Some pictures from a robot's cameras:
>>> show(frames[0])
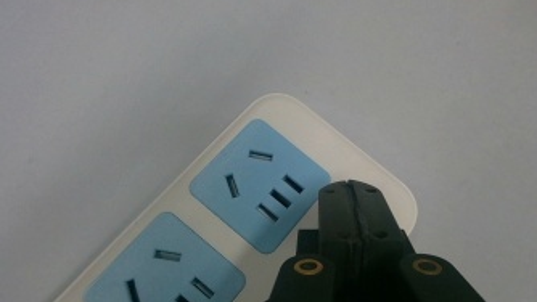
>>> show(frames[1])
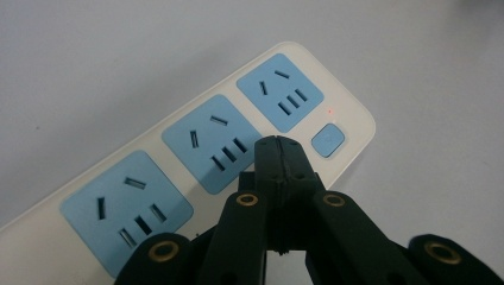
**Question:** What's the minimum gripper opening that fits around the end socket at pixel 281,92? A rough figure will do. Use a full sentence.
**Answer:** Measured across, the end socket at pixel 281,92 comes to 3 cm.

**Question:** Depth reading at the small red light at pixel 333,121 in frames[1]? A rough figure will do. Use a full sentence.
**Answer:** The range from the camera to the small red light at pixel 333,121 in frames[1] is 13 cm.

